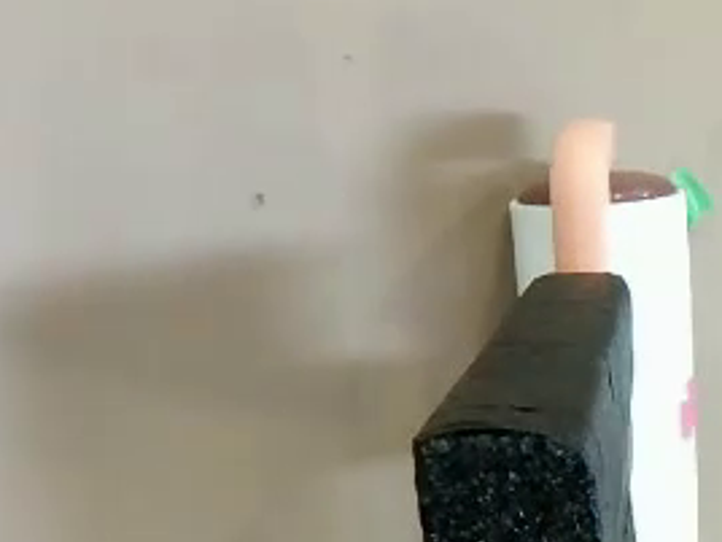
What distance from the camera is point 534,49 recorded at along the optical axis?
261 mm

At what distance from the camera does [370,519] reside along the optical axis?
235 millimetres

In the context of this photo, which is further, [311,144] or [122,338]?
[311,144]

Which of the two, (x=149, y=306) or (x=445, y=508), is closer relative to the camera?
(x=445, y=508)

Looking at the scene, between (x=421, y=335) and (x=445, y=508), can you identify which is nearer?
(x=445, y=508)

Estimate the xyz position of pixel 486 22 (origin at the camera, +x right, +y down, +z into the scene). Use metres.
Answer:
(0.031, -0.065, 0.250)

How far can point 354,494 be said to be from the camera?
232 millimetres

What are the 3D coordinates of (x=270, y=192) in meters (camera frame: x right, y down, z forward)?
(-0.020, -0.017, 0.216)

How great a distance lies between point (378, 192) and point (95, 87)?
7.4 cm

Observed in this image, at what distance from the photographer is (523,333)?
130 millimetres

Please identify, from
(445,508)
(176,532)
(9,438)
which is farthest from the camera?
(176,532)

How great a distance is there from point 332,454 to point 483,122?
93 millimetres

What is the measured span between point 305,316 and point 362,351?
0.060ft

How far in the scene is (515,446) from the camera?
0.307 ft

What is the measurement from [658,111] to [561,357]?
19.8 centimetres

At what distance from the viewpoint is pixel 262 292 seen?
216 millimetres

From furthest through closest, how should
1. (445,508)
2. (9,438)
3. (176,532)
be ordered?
1. (176,532)
2. (9,438)
3. (445,508)

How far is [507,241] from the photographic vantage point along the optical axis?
10.13 inches

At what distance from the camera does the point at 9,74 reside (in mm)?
180

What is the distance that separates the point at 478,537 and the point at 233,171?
13.0 cm

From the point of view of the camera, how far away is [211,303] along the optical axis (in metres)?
0.21

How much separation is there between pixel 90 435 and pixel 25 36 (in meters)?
0.08

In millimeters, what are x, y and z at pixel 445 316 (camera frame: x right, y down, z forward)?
(21, 11, 247)
